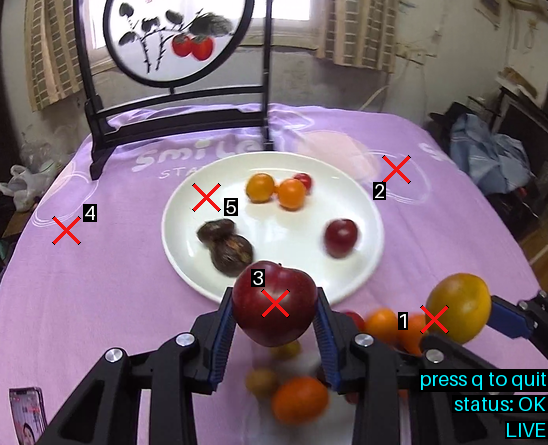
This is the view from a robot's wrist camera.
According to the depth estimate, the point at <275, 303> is 9 centimeters from the camera.
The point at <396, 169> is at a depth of 40 centimeters.
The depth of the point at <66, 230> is 27 centimeters.
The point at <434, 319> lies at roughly 9 centimeters from the camera.
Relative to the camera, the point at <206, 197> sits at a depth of 32 centimeters.
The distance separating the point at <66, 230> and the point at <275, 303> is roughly 36 centimeters.
